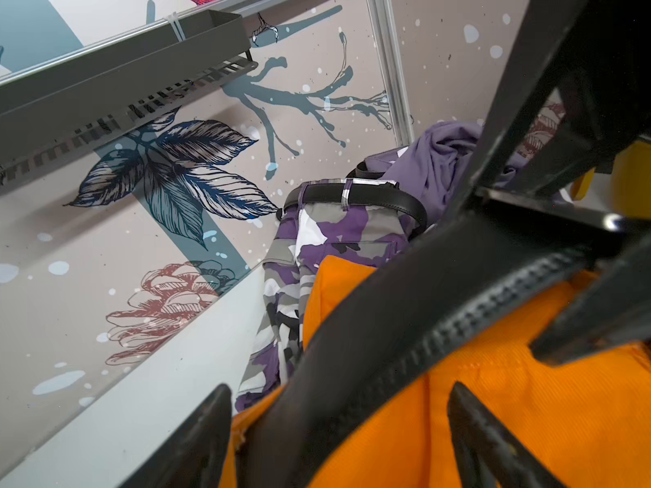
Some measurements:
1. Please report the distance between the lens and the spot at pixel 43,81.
36.6 centimeters
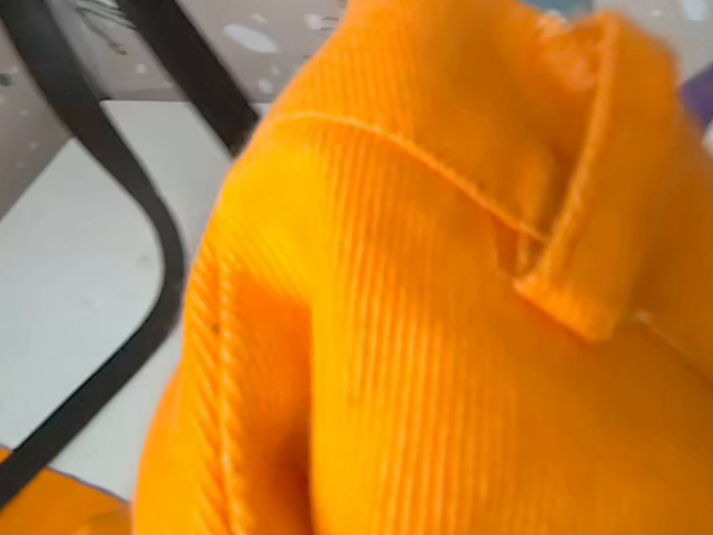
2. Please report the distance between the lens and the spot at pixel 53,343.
65.2 centimeters
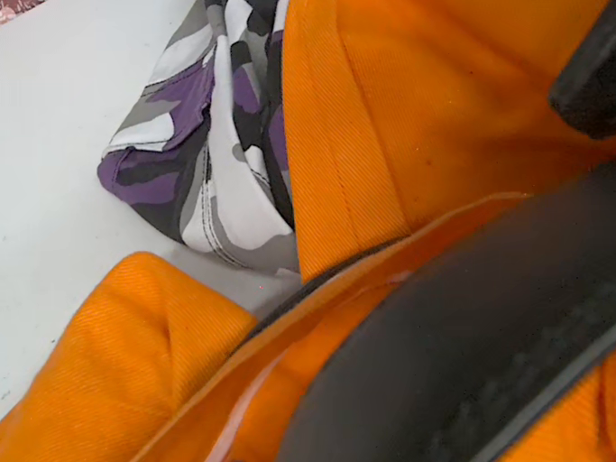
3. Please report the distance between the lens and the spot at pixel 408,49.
25.9 centimeters
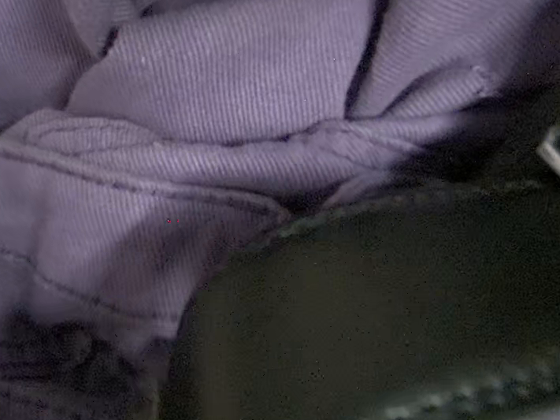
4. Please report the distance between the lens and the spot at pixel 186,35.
11.2 centimeters
